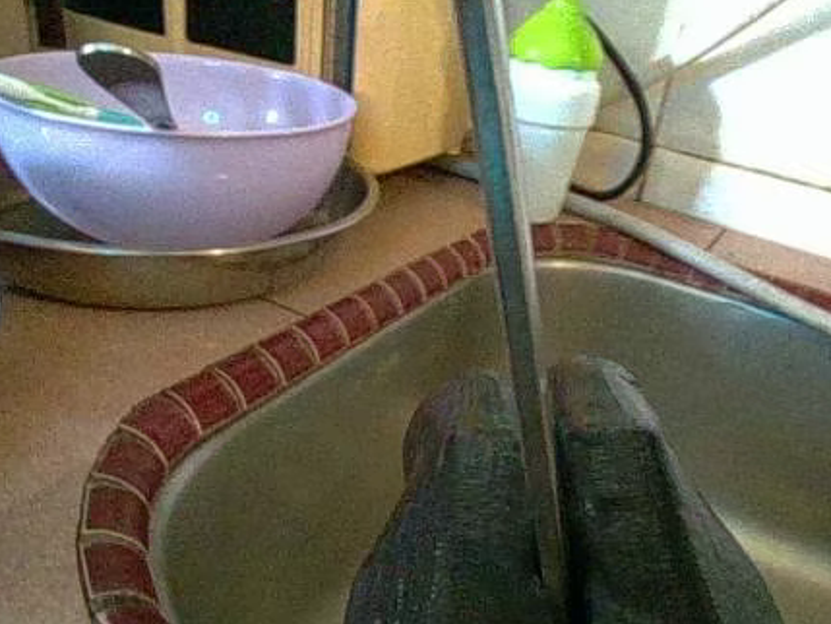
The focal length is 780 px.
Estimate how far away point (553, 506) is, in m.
0.06
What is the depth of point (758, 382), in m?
0.40
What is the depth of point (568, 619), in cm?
6.2
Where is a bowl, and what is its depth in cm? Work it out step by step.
Location: (254, 154)
Opposite edges: (0, 152), (343, 152)
Size in the image = 343 − 0 = 343 px
True size ≈ 12.1 cm
Distance = focal length × true size / size in the image = 780 × 12.1 / 343 = 27.5 cm
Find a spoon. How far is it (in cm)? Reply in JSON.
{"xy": [128, 72], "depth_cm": 21.1}
